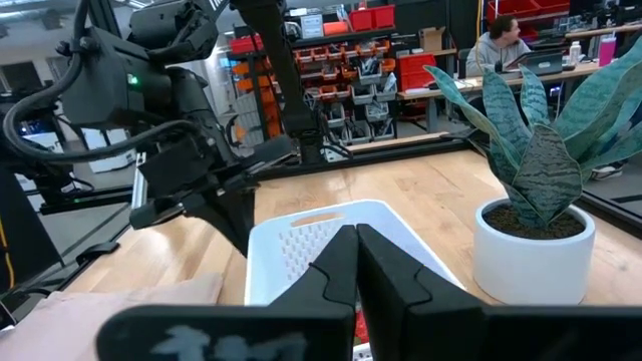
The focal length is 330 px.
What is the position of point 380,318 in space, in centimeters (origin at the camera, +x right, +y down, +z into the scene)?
(1.3, 3.1, 7.4)

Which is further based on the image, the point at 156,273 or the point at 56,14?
the point at 56,14

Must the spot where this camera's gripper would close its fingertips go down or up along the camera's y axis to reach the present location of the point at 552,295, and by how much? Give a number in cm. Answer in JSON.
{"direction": "down", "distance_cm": 8.2}

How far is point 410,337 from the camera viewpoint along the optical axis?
0.056 metres

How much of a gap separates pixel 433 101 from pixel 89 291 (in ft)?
8.070

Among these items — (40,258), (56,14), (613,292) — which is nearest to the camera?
(613,292)

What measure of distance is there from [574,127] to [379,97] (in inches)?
74.70

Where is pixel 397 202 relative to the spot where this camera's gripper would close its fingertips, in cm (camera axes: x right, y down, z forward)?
(11.3, 1.4, 42.6)

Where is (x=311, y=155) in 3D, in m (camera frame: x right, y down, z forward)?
(-0.025, -0.060, 0.731)

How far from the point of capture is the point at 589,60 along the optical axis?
8.425 ft

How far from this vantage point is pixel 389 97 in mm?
2113

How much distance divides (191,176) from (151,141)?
0.042 metres

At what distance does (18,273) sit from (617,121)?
271.3 centimetres

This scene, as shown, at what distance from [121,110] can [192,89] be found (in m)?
0.089

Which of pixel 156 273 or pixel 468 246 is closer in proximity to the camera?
pixel 468 246

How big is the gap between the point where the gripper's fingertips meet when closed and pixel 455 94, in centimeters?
21.3

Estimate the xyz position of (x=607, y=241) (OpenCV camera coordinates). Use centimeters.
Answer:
(32.2, 6.7, 36.3)

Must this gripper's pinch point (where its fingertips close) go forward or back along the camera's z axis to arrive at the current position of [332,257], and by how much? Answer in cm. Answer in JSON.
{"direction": "back", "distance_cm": 3.1}

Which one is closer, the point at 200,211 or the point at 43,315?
the point at 200,211

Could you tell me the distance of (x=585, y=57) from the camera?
2703 mm

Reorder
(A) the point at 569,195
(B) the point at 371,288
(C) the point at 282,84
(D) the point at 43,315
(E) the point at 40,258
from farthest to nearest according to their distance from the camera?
(E) the point at 40,258 > (C) the point at 282,84 > (D) the point at 43,315 > (A) the point at 569,195 > (B) the point at 371,288

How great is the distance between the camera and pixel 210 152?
0.290 metres

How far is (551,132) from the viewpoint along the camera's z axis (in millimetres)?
218

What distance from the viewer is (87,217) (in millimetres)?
2863

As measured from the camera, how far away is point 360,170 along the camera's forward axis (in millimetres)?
701

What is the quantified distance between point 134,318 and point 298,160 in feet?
2.351

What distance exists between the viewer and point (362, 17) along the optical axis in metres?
2.082
